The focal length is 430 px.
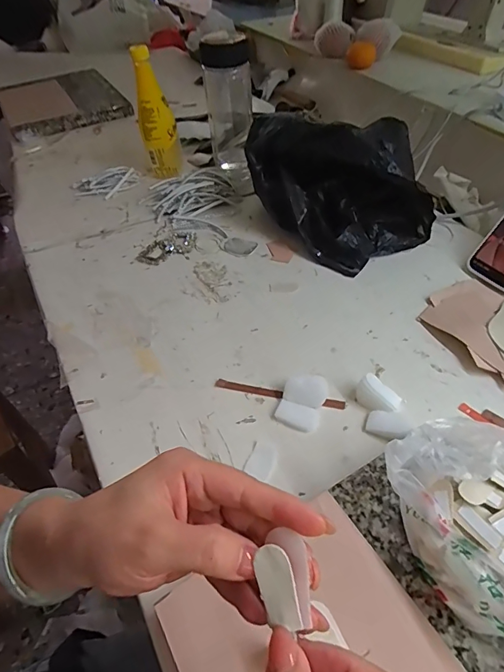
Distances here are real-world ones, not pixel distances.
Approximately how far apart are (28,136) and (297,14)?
0.79m

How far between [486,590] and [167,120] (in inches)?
31.10

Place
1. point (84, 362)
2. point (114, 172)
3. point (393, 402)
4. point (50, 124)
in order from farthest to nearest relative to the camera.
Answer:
point (50, 124)
point (114, 172)
point (84, 362)
point (393, 402)

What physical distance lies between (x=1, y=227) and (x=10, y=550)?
2163mm

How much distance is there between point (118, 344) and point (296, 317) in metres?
0.23

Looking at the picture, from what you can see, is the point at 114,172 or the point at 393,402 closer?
the point at 393,402

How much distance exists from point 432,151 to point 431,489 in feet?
2.14

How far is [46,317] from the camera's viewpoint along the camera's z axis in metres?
0.56

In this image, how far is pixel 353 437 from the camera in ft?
1.40

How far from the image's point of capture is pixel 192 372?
0.49 metres

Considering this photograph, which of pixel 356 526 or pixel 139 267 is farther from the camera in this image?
pixel 139 267

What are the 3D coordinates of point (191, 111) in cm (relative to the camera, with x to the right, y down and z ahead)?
(-16.4, -61.2, 117.3)

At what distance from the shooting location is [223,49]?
68.2cm

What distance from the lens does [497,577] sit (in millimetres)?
273

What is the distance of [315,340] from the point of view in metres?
0.52

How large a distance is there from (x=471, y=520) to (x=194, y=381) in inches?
11.59

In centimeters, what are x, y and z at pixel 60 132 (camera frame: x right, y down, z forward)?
(-45.7, -48.4, 102.6)

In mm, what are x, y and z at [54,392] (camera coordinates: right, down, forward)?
(-628, 181, 1370)

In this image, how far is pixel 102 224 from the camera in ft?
2.37

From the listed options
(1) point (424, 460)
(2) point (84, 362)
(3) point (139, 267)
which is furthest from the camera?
(3) point (139, 267)

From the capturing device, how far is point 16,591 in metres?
0.26

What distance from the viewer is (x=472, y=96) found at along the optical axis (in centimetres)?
79.2

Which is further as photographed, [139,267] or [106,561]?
[139,267]
